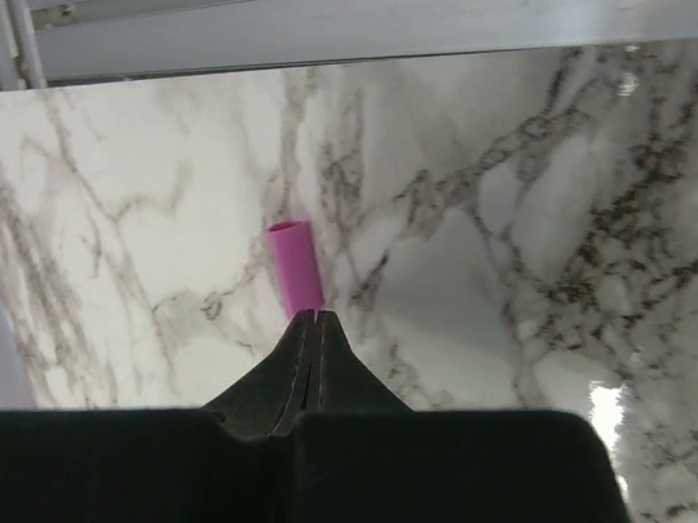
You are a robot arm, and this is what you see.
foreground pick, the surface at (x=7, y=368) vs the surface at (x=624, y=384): The surface at (x=624, y=384)
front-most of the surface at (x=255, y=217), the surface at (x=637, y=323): The surface at (x=637, y=323)
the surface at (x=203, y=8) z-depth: 17.3 cm
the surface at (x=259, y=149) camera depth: 15.8 cm
